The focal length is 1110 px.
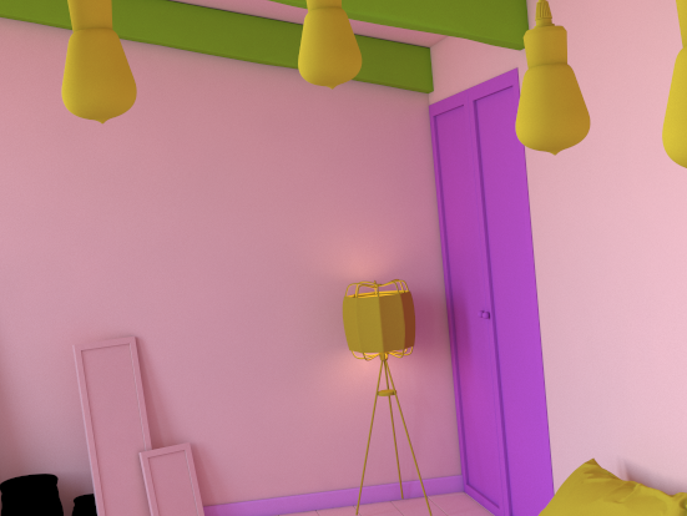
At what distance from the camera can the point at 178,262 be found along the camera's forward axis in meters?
7.08

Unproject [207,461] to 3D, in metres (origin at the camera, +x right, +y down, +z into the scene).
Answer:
(-0.89, 1.33, 7.15)

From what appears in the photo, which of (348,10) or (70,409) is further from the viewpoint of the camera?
(70,409)

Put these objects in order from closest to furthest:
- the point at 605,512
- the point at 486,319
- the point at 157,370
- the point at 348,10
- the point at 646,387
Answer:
the point at 605,512, the point at 646,387, the point at 348,10, the point at 486,319, the point at 157,370

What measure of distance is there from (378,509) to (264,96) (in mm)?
2773

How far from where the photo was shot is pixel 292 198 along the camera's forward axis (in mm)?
7216

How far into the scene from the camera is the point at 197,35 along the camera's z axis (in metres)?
6.94

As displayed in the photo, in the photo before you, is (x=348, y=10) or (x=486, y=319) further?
(x=486, y=319)

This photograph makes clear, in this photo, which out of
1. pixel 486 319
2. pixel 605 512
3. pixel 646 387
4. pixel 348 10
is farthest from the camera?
pixel 486 319

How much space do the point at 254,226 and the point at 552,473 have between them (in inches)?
99.0

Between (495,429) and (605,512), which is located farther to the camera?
(495,429)

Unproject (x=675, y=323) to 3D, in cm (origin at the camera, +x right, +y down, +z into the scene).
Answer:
(126, 25, 437)

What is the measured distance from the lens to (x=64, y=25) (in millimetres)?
6800

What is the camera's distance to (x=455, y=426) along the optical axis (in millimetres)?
7457

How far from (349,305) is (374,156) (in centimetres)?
104

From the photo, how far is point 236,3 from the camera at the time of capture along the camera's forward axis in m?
6.73

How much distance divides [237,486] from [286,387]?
0.73 m

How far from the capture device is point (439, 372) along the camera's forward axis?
24.4 ft

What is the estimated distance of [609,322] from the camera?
16.3ft

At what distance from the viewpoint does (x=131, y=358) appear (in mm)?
6985

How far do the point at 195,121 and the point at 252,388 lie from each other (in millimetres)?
1773

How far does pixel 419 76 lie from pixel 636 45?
2862mm

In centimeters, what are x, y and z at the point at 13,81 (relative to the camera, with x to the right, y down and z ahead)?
(-209, -112, 686)
